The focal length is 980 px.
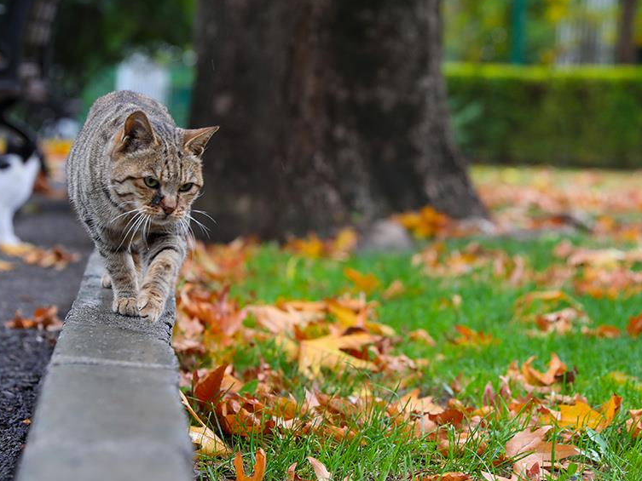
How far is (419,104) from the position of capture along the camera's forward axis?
5895mm

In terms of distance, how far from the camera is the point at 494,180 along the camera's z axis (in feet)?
37.3

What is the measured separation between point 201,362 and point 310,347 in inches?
13.1

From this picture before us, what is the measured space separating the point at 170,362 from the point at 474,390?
1018 mm

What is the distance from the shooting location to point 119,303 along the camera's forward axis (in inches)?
99.3

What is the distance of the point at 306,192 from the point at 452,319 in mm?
1989

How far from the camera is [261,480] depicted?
2078 millimetres

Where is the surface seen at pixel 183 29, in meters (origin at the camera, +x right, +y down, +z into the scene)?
(-2.35, -3.62, 17.13)

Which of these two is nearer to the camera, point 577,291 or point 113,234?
point 113,234

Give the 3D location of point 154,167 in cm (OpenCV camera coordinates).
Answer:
(-45, -20, 269)

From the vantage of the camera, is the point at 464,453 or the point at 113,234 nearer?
the point at 464,453

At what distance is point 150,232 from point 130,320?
559mm

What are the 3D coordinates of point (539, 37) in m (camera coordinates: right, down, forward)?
(6.19, -5.76, 27.93)

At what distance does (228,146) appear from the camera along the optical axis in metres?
5.41

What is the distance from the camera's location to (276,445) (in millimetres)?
2309

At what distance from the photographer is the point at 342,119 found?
18.4ft

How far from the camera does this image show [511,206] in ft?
25.7

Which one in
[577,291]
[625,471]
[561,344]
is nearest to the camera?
[625,471]

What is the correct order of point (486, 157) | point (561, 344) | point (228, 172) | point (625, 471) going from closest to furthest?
1. point (625, 471)
2. point (561, 344)
3. point (228, 172)
4. point (486, 157)

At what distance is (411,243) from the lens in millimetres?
5545

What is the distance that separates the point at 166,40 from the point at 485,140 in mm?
6397

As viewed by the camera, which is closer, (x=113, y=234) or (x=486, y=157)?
(x=113, y=234)

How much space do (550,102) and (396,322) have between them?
35.5 feet
